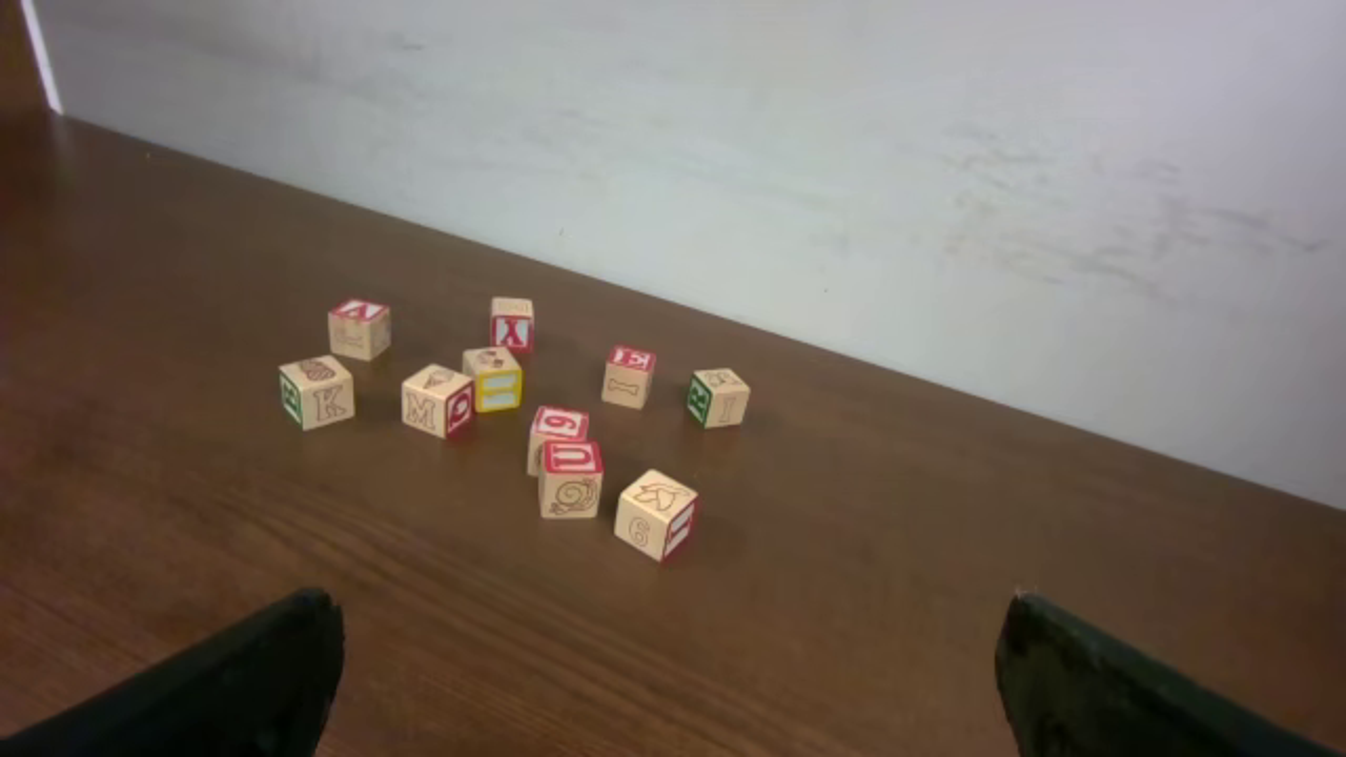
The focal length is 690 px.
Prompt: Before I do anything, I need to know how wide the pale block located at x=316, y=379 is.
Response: Approximately 38 millimetres

